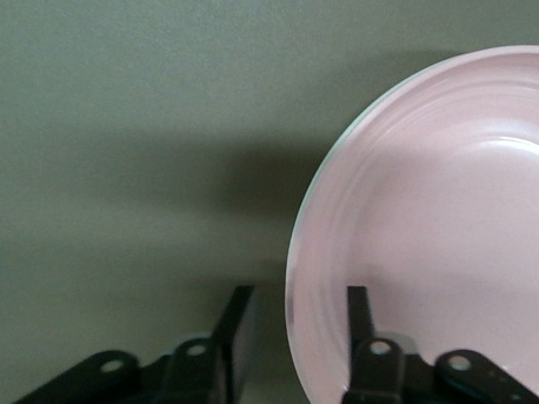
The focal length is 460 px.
How far should I advance the hand so its fingertips are level with the pale pink plate at x=513, y=230? In centimetres, please. Just the number. It may not be in the frame, in which case answer "not visible". 5.6
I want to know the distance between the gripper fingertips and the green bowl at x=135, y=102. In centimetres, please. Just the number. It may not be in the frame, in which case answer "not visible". not visible
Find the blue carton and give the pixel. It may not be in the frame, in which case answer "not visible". not visible
